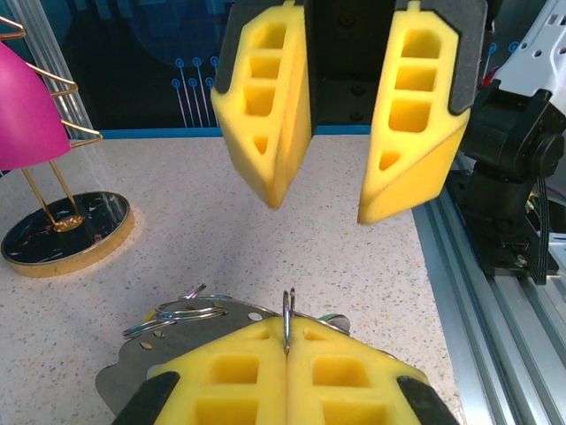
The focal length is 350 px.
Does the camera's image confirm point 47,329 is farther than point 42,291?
No

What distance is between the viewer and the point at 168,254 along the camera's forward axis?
0.414 meters

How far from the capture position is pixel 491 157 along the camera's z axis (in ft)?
1.127

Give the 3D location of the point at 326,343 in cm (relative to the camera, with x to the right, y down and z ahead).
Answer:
(1.0, 2.9, 7.7)

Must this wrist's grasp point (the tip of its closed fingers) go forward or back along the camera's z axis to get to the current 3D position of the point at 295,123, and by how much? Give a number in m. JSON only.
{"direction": "forward", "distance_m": 0.021}

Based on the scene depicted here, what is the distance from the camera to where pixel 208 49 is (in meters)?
0.655

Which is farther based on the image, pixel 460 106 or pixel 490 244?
pixel 490 244

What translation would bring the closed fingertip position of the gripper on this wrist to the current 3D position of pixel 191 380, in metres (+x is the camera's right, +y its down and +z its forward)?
(-0.018, -0.003, -0.029)

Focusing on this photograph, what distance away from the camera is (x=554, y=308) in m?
0.310

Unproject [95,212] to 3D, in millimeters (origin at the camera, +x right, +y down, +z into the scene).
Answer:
(-253, 0, 463)

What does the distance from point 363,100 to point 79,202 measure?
0.466m

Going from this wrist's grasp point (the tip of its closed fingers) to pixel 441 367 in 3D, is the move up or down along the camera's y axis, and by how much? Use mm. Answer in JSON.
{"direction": "down", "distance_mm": 90}

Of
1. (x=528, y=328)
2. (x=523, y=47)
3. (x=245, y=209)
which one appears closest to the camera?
(x=528, y=328)

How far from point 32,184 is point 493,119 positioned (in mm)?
515

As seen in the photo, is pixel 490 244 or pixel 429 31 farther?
pixel 490 244

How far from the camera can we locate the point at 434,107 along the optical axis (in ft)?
0.307

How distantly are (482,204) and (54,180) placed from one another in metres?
0.660

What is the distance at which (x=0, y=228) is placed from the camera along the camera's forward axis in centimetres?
48.5

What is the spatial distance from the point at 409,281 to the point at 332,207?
0.150m

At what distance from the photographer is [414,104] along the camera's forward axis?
9.6 cm

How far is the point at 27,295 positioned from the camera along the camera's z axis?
1.235 ft

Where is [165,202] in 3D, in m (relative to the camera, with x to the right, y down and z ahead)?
(-0.173, -0.014, 0.507)

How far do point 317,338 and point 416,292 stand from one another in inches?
11.32

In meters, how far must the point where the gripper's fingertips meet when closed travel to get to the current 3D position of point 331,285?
0.268

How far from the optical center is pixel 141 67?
2.280ft

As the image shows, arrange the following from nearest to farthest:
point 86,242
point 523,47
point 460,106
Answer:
point 460,106 → point 523,47 → point 86,242

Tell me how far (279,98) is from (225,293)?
0.287 metres
